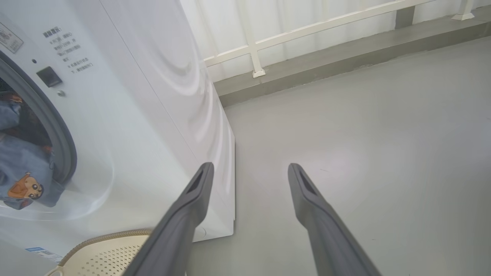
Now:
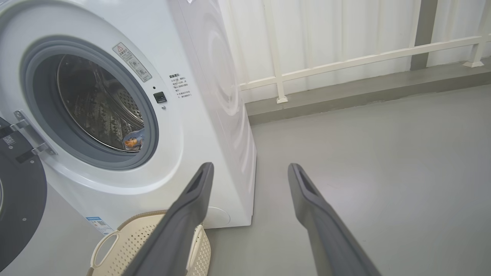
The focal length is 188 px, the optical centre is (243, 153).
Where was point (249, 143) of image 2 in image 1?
[222, 129]
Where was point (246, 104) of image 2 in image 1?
[216, 82]
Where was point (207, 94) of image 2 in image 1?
[127, 63]
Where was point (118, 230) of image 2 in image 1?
[60, 265]
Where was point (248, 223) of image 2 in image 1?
[230, 232]
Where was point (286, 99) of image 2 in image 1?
[263, 71]
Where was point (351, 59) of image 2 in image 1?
[332, 18]
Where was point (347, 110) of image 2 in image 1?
[332, 79]
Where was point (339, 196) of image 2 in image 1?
[337, 183]
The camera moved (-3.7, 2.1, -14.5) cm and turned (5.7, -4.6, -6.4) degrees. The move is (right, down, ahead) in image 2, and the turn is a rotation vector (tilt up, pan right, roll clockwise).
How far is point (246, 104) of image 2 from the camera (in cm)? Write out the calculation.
In image 1: (216, 82)
Lens distortion: small
With the camera's turn undone = (216, 82) rotated by (-5.7, 4.6, 6.4) degrees = (239, 101)
Disparity in x = 239 - 246 = -7 px, too small to triangulate
Estimated depth ~ 140.4 cm
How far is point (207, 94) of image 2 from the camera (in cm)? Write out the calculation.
In image 1: (127, 63)
Lens distortion: small
With the camera's turn undone = (127, 63) rotated by (-5.7, 4.6, 6.4) degrees = (160, 78)
Disparity in x = 160 - 207 = -47 px
Pixels from centre = 160 - 243 = -83 px
Depth = (focal length * move right - pixels from centre * move ahead) / disparity = (188 * (-3.7) - (-83) * (-14.5)) / (-47) = (-695.6 - 1203.5) / (-47) = -1899.1 / (-47) = 40.4 cm
